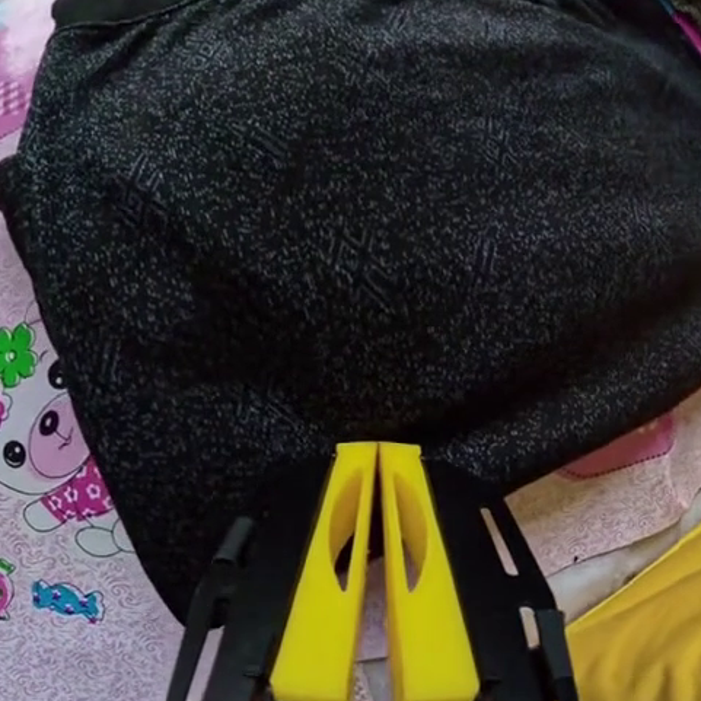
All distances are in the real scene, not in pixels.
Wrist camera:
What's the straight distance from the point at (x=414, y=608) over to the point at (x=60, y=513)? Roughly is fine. 6in or so.
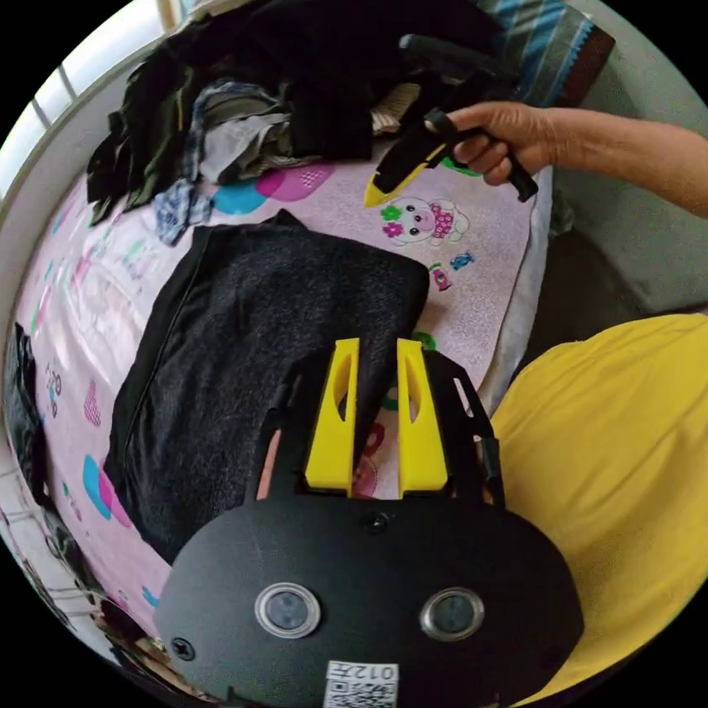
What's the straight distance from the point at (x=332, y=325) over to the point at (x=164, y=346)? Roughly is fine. 8in or so.
